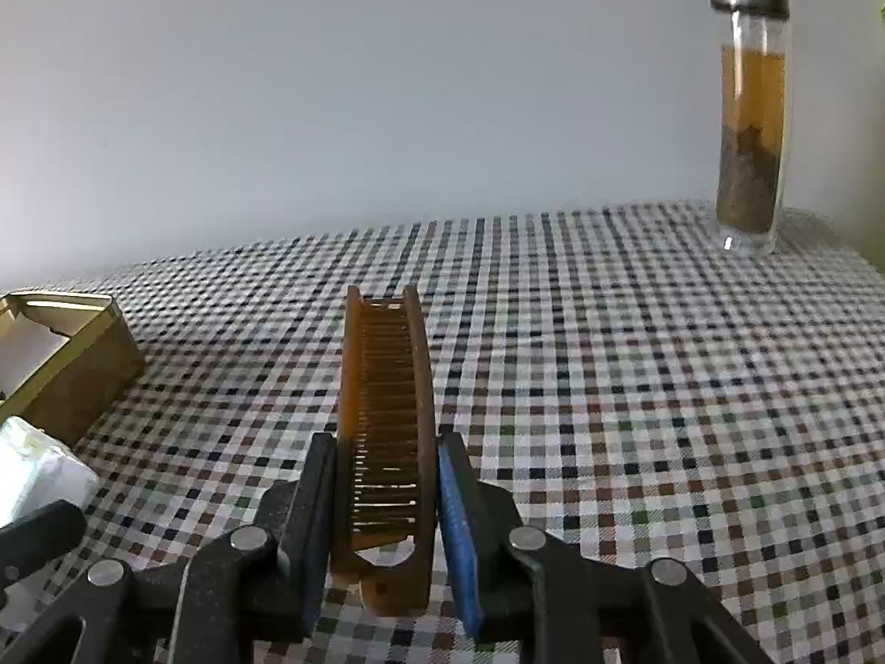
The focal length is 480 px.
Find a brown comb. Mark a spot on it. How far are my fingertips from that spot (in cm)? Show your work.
Where the fingertips would meet: pixel (385, 454), depth ≈ 12.9 cm
Brown comb: pixel (386, 418), depth ≈ 11.9 cm
Forward = object depth - fingertip depth = 11.9 - 12.9 = -1.0 cm
Right of the fingertips ≈ 0.0 cm
Down from the fingertips ≈ -1.2 cm
Total distance = √(forward² + right² + down²) = √((-1.0)² + 0.0² + (-1.2)²) = 1.6 cm
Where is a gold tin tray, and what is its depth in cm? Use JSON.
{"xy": [98, 359], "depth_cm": 24.7}
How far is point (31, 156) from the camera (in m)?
0.413
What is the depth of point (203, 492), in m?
0.190
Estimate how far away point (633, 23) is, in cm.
27.5
